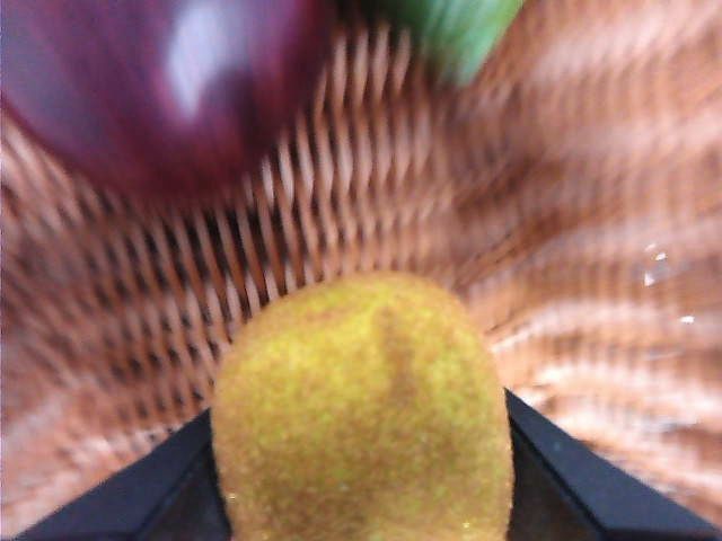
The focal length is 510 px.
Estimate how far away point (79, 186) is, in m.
0.137
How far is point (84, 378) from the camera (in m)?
0.148
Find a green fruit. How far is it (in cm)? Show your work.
Pixel: (359, 411)
Edges: (213, 406), (503, 406)
Apparent size = 503 − 213 = 290 px
Real size ≈ 5.4 cm
Distance from the camera = focal length × real size ÷ apparent size = 510 × 5.4 ÷ 290 = 9.5 cm
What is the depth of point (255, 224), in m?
0.144
